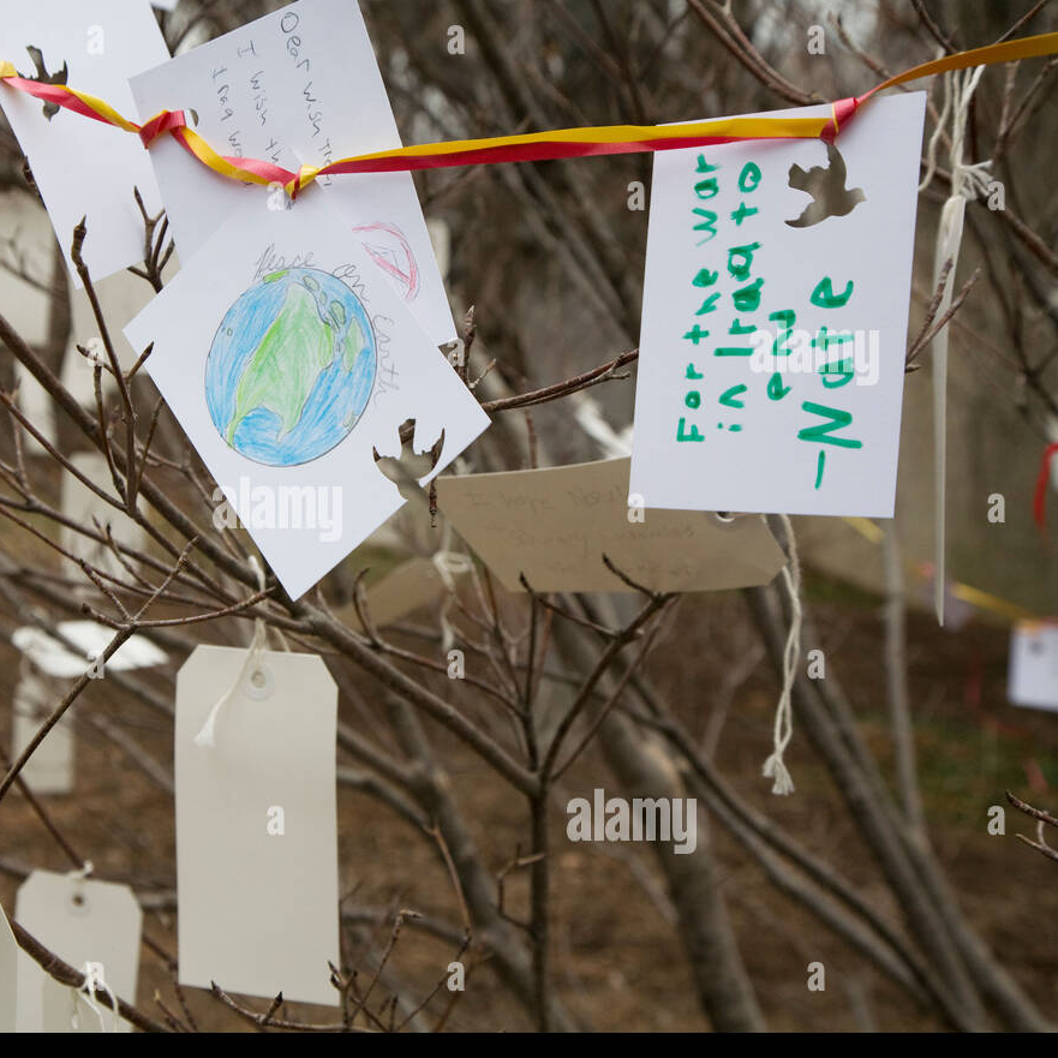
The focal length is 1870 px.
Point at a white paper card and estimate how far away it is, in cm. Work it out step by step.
Pixel: (777, 320)
Endpoints: (736, 507), (824, 107)
Size in pixels = sqrt((824 - 736)**2 + (507 - 107)**2) = 410 px
True size ~ 13.3 cm
Distance from the camera = focal length * true size / size in pixels = 1870 * 13.3 / 410 = 60.7 cm
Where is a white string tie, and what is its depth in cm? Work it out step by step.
Pixel: (788, 676)
Endpoints: (778, 795), (791, 522)
Size in pixels = sqrt((791 - 778)**2 + (795 - 522)**2) = 273 px
True size ~ 10.4 cm
Distance from the camera = focal length * true size / size in pixels = 1870 * 10.4 / 273 = 71.2 cm
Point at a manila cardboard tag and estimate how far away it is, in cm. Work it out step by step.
Pixel: (256, 824)
Endpoints: (244, 650), (262, 996)
Size in pixels = sqrt((262 - 244)**2 + (996 - 650)**2) = 346 px
True size ~ 12.9 cm
Distance from the camera = focal length * true size / size in pixels = 1870 * 12.9 / 346 = 69.7 cm
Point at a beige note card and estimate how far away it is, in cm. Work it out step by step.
Pixel: (599, 525)
Endpoints: (440, 506), (781, 562)
Size in pixels = sqrt((781 - 440)**2 + (562 - 506)**2) = 346 px
True size ~ 12.9 cm
Distance from the camera = focal length * true size / size in pixels = 1870 * 12.9 / 346 = 69.7 cm
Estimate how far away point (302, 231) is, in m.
0.627
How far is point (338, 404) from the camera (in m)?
0.616
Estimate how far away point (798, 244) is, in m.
0.602
